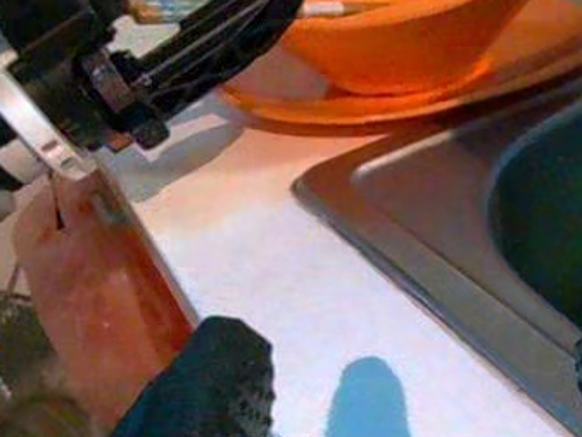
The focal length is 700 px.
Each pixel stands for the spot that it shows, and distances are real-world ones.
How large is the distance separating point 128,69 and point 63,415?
76.0 centimetres

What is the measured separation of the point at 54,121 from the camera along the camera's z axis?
281mm

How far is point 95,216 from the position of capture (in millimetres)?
594

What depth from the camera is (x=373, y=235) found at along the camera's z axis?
278 millimetres

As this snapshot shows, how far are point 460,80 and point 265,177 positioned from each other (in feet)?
0.386

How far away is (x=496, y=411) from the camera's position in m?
0.191

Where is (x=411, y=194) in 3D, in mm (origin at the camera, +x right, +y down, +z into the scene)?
(53, -11, 300)

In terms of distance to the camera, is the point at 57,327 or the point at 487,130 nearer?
the point at 487,130

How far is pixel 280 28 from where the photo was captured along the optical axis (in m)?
0.285

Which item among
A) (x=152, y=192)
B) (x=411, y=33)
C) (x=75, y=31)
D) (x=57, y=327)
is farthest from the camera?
(x=57, y=327)

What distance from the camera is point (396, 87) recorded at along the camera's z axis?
0.364 metres

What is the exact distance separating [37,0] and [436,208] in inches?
6.68

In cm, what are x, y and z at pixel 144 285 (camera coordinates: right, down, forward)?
(-11.9, 5.6, 59.5)

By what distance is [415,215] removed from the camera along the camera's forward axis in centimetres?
28.5

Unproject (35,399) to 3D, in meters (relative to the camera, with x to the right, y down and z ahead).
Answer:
(-0.329, 0.237, 0.939)

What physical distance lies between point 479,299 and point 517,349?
28mm

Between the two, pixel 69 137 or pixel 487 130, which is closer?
pixel 69 137

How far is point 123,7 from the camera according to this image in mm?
313

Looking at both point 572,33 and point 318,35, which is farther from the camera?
point 572,33

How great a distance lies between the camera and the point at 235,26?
277mm

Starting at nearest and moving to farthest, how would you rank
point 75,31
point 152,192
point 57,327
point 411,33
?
1. point 75,31
2. point 411,33
3. point 152,192
4. point 57,327

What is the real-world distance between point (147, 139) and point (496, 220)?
14.7 cm
